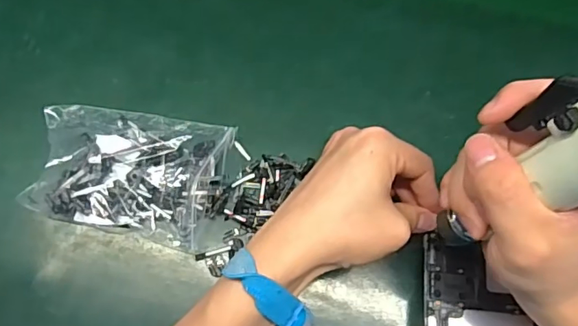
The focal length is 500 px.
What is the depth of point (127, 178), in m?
0.356
